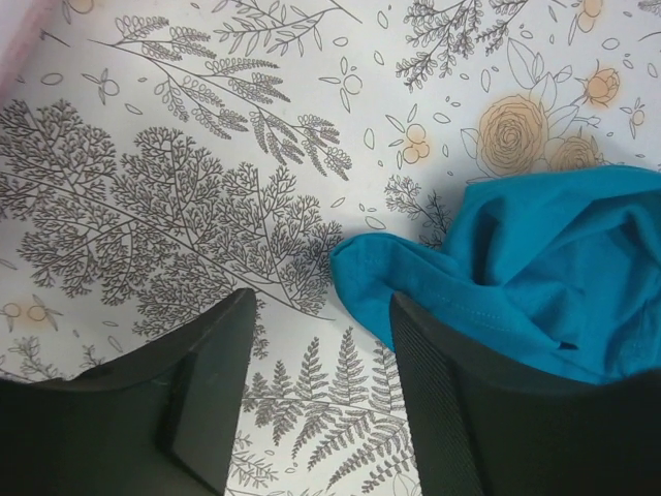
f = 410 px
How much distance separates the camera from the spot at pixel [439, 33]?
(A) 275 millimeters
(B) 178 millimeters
B
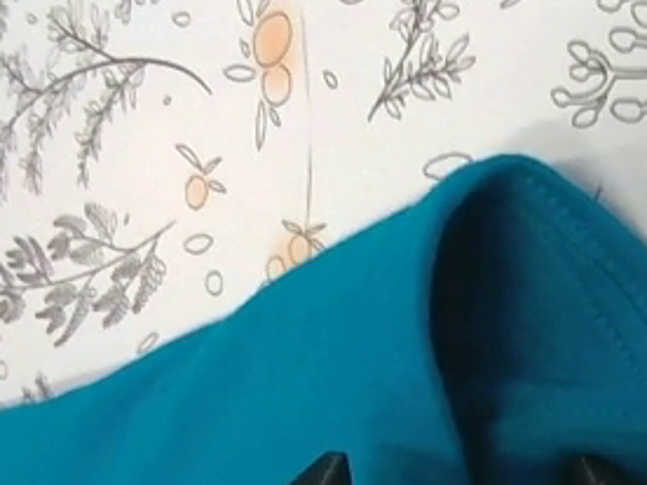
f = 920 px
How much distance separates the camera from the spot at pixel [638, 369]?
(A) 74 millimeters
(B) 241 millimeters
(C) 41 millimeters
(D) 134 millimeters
D
